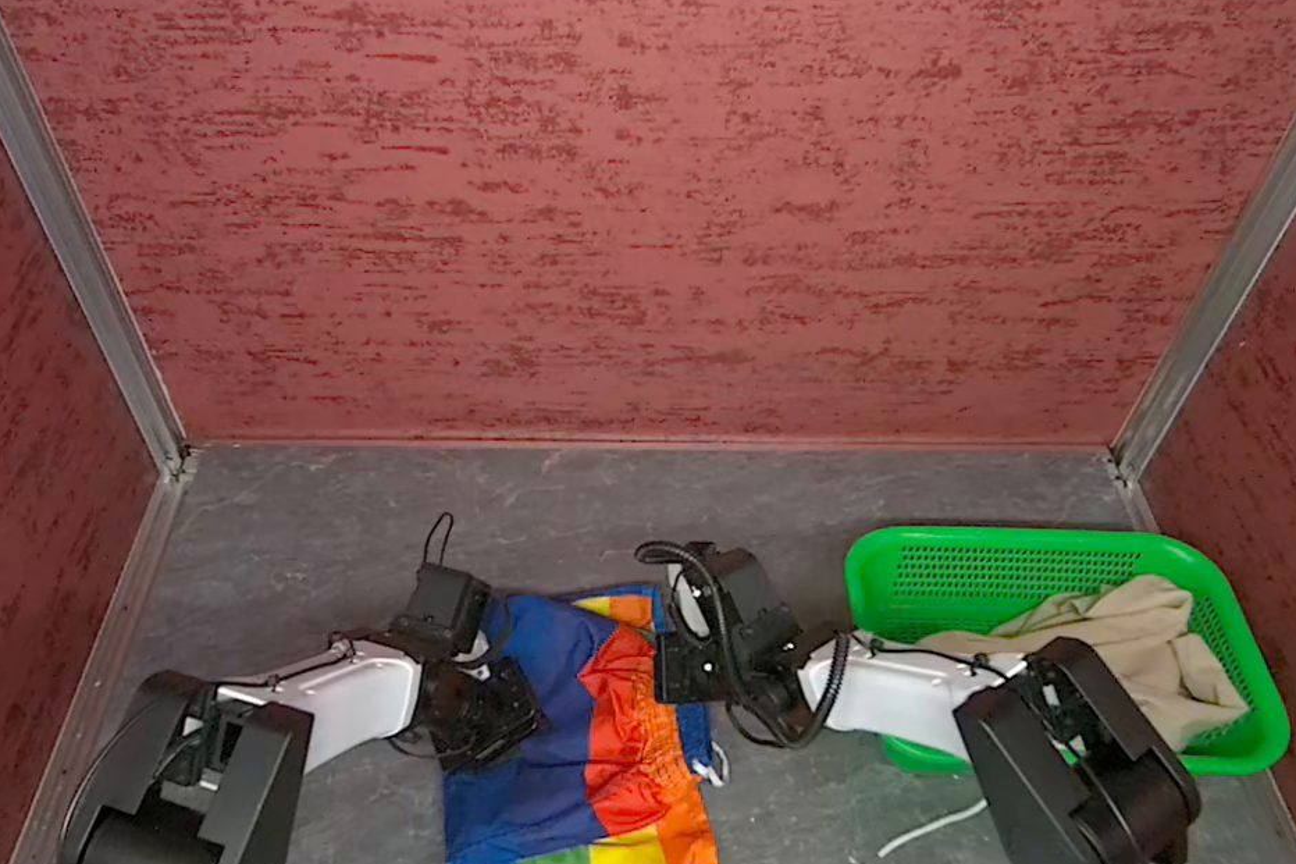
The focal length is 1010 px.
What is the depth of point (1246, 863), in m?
0.915
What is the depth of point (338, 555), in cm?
113.2
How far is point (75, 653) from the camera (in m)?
1.068
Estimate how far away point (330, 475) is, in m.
1.210
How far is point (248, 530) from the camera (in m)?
1.156
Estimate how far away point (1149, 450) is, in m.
1.250
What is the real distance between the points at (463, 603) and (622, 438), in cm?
50.2
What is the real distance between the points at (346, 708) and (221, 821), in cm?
14.9
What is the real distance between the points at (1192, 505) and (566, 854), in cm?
83.8
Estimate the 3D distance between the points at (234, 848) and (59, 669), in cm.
66.4
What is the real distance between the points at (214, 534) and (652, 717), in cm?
56.1
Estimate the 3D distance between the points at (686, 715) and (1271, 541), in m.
0.631
